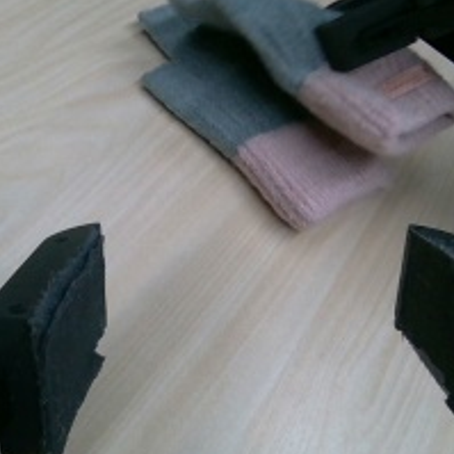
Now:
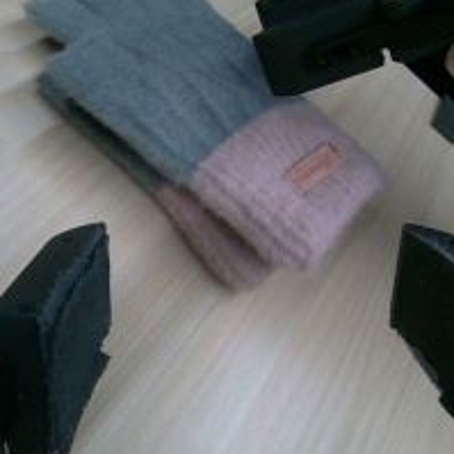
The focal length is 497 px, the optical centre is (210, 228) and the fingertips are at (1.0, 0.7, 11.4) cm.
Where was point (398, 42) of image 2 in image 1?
[427, 23]
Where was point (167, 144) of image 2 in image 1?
[223, 133]
